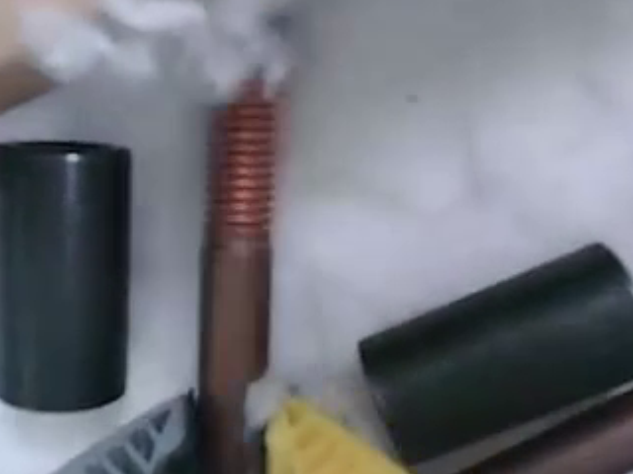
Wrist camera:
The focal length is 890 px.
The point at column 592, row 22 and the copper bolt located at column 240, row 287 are 0.06 m apart.
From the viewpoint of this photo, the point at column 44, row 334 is 0.11 m away.
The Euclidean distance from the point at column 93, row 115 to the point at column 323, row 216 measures 0.04 m.
